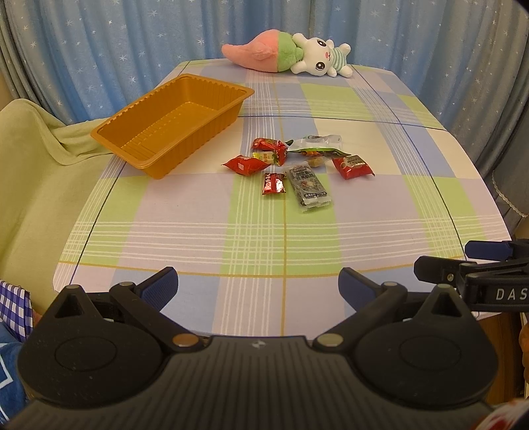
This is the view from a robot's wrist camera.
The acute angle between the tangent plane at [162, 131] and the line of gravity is 89 degrees.
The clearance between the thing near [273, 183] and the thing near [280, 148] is 3 centimetres.
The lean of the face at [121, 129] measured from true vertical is 14 degrees.
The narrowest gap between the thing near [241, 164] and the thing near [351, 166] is 11 centimetres.
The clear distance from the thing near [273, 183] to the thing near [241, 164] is 1 centimetre.
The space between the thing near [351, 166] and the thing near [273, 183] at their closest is 9 centimetres.
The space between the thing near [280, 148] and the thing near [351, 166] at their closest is 8 centimetres.
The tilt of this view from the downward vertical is 36 degrees.
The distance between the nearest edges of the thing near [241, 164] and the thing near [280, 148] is 3 centimetres.
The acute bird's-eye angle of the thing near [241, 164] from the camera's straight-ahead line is 78 degrees.
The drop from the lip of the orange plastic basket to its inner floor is 6 centimetres.
